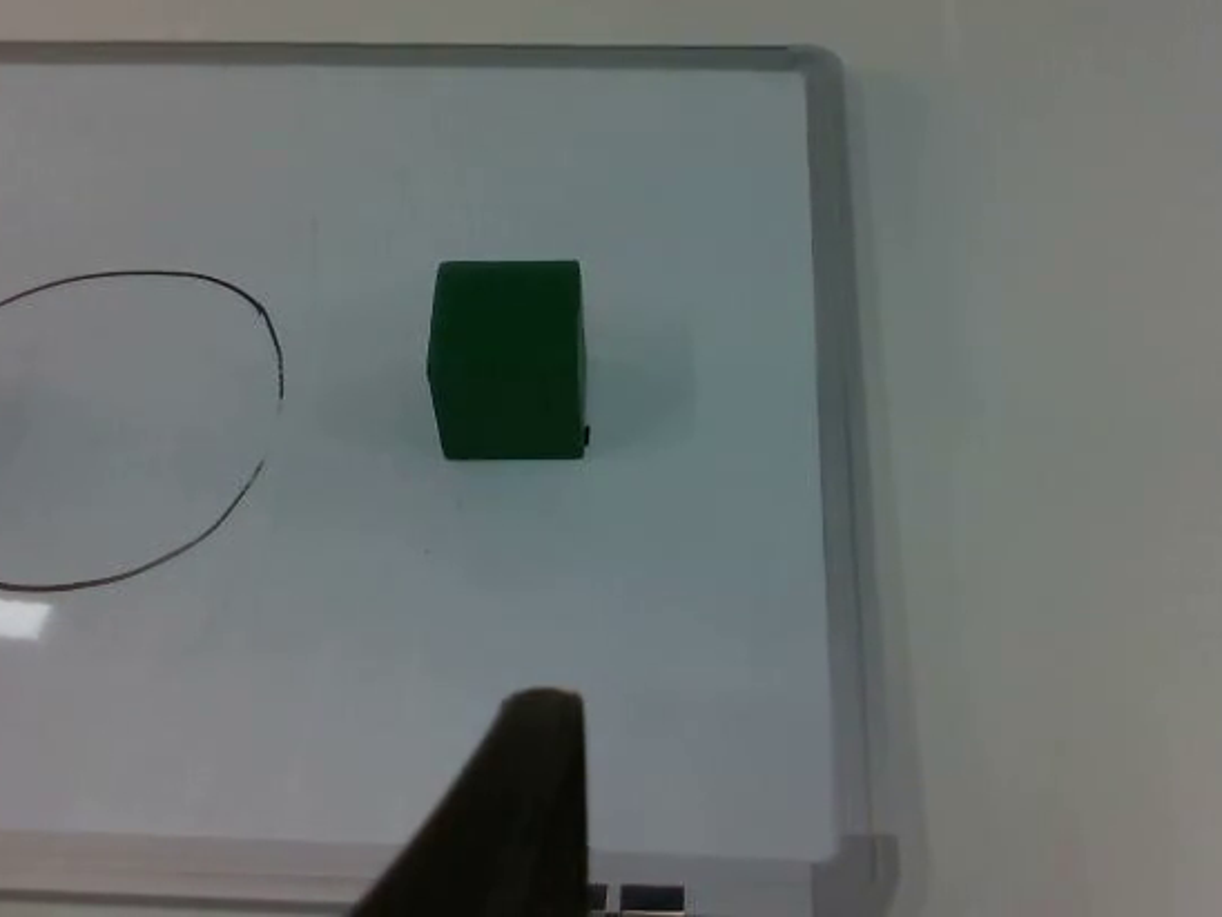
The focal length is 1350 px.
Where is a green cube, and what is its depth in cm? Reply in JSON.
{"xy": [507, 358], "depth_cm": 43.0}
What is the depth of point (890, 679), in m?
0.415
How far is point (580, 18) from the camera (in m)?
0.638
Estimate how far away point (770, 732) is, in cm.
40.3
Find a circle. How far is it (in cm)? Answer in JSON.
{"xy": [270, 371], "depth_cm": 50.0}
